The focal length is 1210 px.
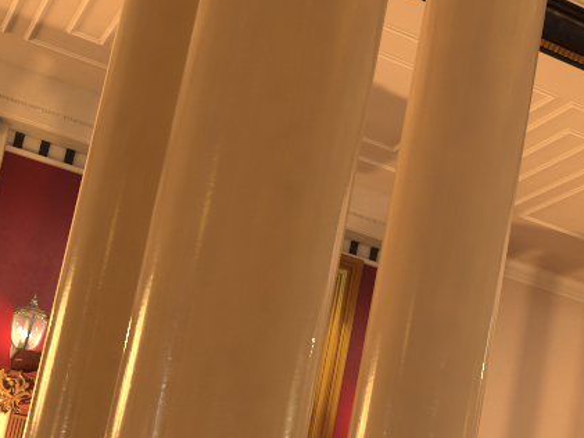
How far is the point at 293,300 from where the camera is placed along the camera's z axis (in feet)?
6.86

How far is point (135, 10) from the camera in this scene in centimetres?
313

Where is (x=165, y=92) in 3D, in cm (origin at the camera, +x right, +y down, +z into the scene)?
(-30, -29, 301)

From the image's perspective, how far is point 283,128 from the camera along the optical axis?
7.08 ft

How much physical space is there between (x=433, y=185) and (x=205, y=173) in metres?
1.27

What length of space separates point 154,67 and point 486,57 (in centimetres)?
94

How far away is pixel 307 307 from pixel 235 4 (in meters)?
0.56

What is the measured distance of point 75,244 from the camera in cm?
295

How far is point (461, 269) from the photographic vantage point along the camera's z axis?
3210 millimetres

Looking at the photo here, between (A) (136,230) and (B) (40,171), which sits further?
(B) (40,171)

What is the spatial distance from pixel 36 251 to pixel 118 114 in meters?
8.30

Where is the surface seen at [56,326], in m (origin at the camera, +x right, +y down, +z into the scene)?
(-0.55, 0.26, 2.89)

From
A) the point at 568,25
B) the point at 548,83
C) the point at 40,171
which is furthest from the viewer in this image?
the point at 40,171

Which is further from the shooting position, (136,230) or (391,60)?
(391,60)

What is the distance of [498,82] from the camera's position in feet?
11.1

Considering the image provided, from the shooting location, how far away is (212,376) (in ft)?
6.58

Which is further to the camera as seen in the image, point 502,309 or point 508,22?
point 502,309

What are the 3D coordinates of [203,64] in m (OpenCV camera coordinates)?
(-0.16, -0.27, 2.25)

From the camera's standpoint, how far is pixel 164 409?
200 cm

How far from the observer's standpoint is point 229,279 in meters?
2.06

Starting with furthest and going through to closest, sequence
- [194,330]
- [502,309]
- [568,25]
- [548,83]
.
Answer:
[502,309] → [548,83] → [568,25] → [194,330]

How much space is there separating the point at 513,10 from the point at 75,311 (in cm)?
149

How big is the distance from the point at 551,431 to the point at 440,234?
34.0 feet
